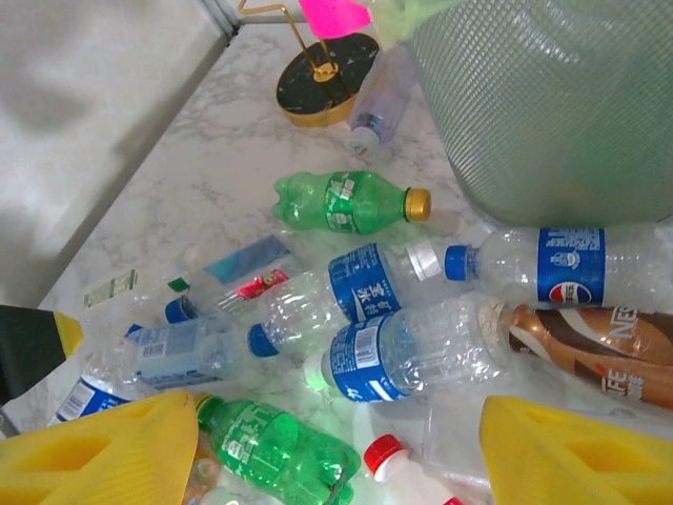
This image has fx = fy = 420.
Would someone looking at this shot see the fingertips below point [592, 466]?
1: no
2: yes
1

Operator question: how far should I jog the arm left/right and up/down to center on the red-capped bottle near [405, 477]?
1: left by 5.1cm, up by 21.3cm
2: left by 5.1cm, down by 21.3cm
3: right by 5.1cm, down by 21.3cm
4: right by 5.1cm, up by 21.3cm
3

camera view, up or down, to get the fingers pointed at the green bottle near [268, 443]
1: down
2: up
1

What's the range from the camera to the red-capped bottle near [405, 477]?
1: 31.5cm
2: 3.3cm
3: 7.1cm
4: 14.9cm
1

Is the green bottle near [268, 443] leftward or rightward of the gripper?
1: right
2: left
2

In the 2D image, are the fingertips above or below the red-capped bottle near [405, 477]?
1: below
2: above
2

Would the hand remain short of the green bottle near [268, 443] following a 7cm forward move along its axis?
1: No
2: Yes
2

